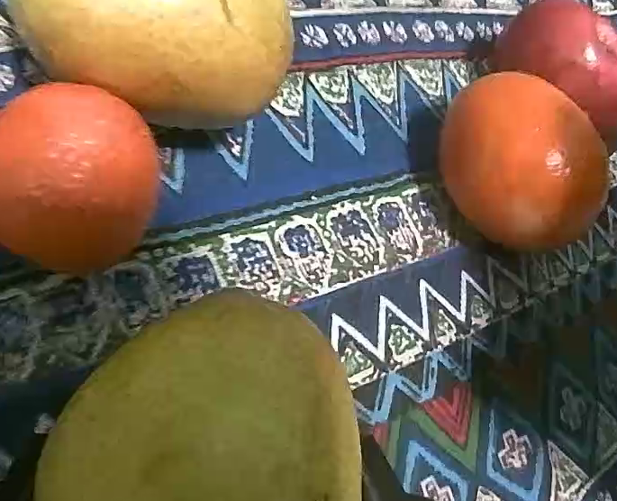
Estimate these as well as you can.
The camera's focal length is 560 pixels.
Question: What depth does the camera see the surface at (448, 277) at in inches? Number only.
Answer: 7.4

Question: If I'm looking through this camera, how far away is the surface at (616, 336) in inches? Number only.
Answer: 8.4

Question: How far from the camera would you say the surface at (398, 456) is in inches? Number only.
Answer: 6.1

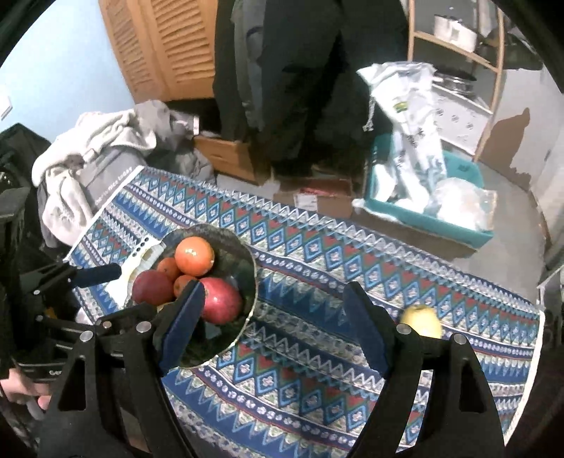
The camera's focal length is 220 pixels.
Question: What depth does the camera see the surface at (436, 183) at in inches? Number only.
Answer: 15.5

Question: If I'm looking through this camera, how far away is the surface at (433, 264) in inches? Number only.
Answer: 11.0

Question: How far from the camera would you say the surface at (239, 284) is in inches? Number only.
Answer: 13.0

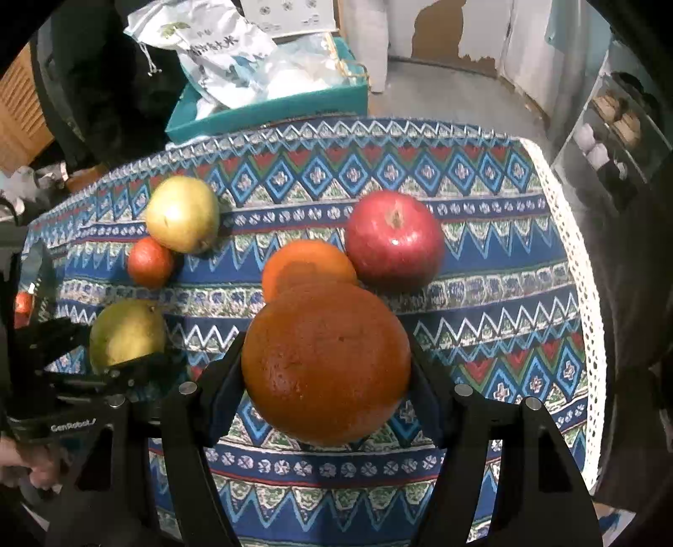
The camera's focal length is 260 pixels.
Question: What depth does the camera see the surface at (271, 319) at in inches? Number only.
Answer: 3.6

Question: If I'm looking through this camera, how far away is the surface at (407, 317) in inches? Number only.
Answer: 7.2

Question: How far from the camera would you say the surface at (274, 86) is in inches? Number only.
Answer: 13.9

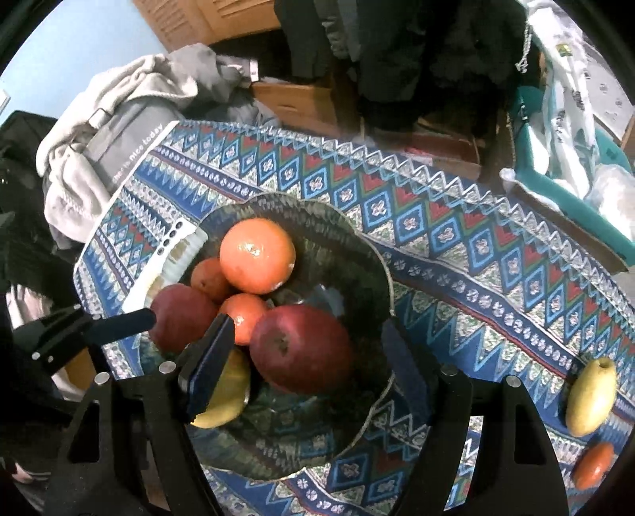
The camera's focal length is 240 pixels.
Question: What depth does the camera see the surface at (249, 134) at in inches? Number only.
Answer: 11.8

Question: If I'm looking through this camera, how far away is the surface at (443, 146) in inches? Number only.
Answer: 19.9

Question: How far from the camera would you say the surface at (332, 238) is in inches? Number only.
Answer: 9.0

